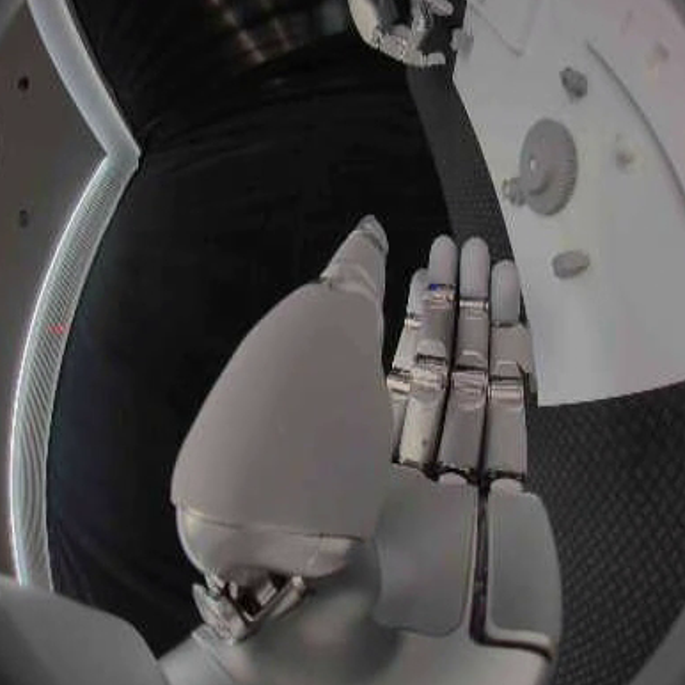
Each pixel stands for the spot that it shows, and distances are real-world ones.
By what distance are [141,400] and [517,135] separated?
1.129 metres

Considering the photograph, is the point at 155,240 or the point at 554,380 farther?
the point at 155,240

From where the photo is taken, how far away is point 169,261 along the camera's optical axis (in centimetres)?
87.5

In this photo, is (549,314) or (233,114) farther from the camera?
(233,114)

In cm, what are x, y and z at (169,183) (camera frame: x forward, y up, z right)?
(103.4, 69.0, -97.8)

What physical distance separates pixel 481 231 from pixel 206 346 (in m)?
0.797

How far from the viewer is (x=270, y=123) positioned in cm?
100.1

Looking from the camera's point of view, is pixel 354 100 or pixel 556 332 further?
pixel 354 100

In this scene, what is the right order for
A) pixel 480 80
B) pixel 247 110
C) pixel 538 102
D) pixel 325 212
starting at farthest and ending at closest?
pixel 247 110
pixel 325 212
pixel 480 80
pixel 538 102

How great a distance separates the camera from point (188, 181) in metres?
0.998

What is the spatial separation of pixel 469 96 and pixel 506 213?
0.484ft

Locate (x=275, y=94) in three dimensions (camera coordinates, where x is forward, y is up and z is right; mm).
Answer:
(1060, 1119, -391)

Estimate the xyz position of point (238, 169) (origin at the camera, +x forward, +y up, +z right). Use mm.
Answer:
(946, 632, -487)

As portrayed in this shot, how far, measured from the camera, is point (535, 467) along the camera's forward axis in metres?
0.180

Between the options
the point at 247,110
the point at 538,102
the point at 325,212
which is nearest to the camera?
the point at 538,102

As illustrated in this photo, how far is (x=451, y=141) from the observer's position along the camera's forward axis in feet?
1.040

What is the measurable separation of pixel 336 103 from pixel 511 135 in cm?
114.3

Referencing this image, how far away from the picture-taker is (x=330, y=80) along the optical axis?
0.989 metres

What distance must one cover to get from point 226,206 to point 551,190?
1075mm

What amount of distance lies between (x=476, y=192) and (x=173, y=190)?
1.405 metres

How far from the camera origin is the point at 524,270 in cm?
19.3

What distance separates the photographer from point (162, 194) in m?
1.021

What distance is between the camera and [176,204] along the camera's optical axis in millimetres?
969
